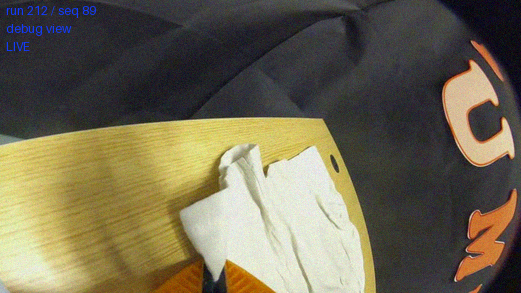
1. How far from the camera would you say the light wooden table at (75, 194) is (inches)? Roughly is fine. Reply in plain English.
3 inches or so.
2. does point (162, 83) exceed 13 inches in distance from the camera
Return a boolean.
true
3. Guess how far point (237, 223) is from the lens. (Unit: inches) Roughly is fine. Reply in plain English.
The camera is 7 inches from point (237, 223).
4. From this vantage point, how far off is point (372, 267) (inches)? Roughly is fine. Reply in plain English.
The depth is 25 inches.
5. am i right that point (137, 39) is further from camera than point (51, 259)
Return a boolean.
true
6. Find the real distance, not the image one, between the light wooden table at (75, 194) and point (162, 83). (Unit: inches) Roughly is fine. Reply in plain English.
Just about 20 inches.
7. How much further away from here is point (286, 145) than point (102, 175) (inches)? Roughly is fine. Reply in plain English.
10 inches, approximately.
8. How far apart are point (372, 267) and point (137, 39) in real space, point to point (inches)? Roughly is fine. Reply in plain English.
The distance is about 45 inches.
